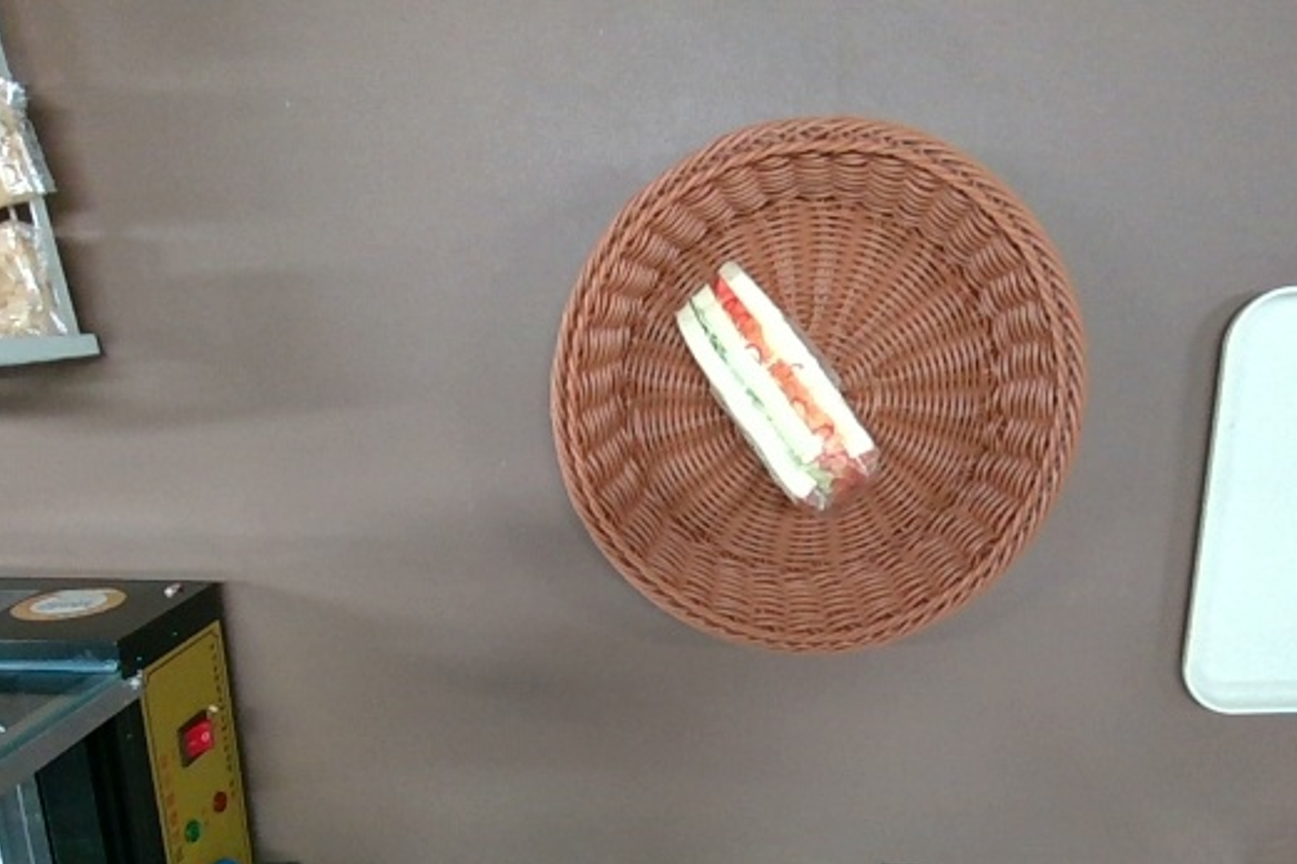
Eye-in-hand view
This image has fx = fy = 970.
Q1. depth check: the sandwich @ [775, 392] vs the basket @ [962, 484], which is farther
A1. basket

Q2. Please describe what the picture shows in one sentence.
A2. The picture shows a wrapped sandwich in a round brown wicker basket on a greyish-brown surface, with a white tray partly visible on the right, a black appliance with a yellow control panel at the lower left, and part of a rack holding packaged items at the upper left.

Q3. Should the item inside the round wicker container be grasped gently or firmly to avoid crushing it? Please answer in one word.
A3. Gently

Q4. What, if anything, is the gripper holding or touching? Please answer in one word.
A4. Nothing

